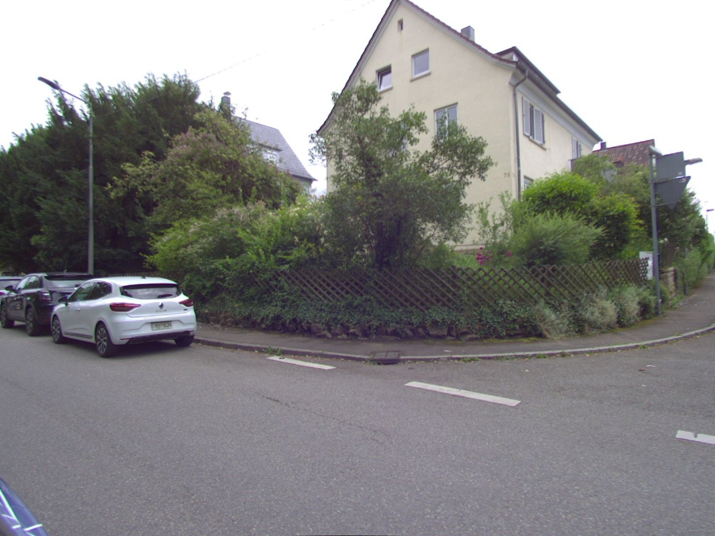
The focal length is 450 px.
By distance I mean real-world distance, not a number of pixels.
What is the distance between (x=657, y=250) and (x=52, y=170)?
73.8 ft

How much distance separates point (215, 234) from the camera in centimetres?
1172

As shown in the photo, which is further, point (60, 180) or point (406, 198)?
point (60, 180)

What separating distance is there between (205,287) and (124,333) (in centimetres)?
424

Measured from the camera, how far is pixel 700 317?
34.5 ft

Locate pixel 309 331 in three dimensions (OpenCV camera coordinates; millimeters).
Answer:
(-1038, 1314, 9539)

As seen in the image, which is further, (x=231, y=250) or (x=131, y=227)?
(x=131, y=227)

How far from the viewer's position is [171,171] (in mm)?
14027

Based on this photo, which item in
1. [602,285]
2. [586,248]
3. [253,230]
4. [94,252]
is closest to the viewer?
[602,285]

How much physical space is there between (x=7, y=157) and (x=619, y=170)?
24074mm

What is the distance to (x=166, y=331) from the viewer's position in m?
8.34

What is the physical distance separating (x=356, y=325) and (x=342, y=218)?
2299mm

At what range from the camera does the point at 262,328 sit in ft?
33.6

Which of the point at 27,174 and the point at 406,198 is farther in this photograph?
the point at 27,174

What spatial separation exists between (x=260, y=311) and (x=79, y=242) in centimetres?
1120

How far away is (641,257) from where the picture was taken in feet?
42.9

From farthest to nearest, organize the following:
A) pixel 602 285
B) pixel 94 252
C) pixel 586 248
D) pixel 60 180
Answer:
1. pixel 60 180
2. pixel 94 252
3. pixel 586 248
4. pixel 602 285

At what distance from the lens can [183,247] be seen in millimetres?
11853

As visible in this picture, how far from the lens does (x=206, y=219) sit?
13099 millimetres

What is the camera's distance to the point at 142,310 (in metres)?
8.01

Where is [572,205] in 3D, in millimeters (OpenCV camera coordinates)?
(5962, -1688, 12466)

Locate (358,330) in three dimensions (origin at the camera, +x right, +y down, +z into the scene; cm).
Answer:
(2, 123, 900)

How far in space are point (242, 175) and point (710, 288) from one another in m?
18.8
